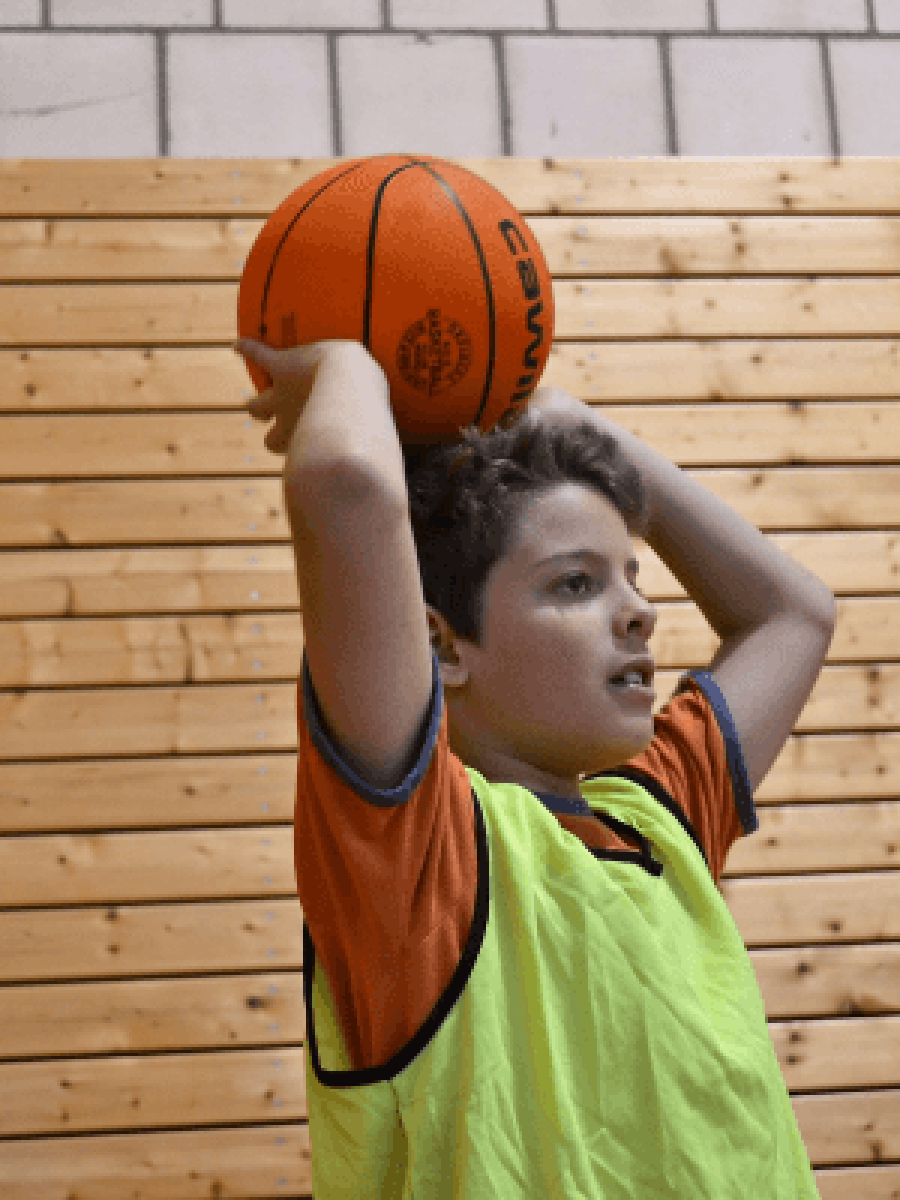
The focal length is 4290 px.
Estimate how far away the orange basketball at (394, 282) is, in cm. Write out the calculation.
Edges: (236, 302), (554, 302)
True size ~ 22.4 cm
Apparent size = 554 - 236 = 318 px
Distance from the camera = focal length * true size / apparent size = 4290 * 22.4 / 318 = 302.2 cm
